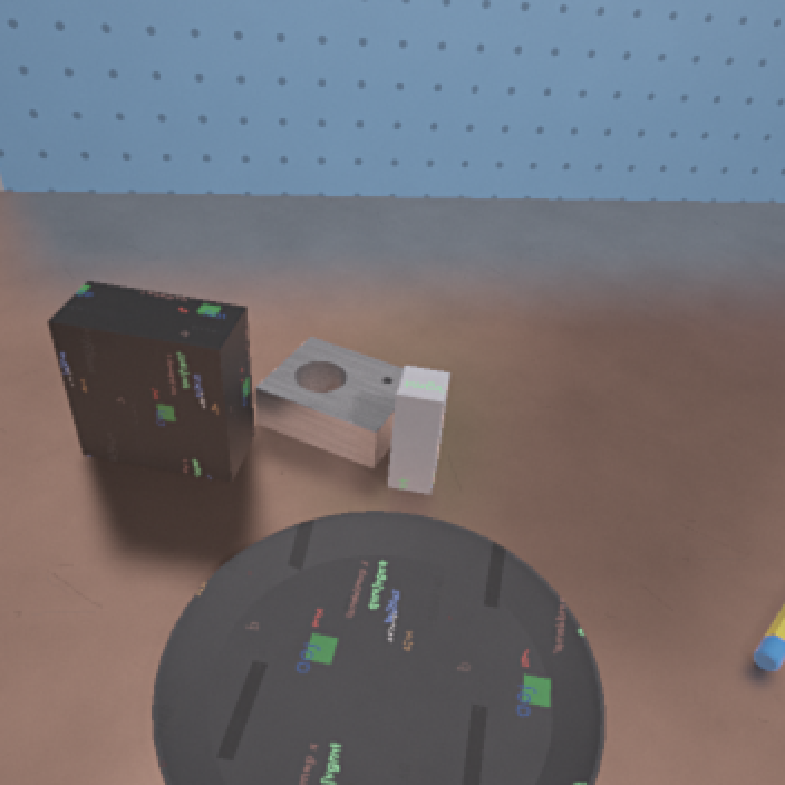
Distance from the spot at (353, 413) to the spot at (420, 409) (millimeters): 48mm
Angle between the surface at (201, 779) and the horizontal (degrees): 29°
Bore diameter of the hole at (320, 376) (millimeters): 26mm
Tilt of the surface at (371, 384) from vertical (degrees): 89°
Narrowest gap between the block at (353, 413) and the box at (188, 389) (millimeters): 9mm
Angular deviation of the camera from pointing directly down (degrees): 52°
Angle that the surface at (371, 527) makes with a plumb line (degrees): 57°
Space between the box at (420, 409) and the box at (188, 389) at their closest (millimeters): 70mm
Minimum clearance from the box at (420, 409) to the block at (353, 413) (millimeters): 6mm
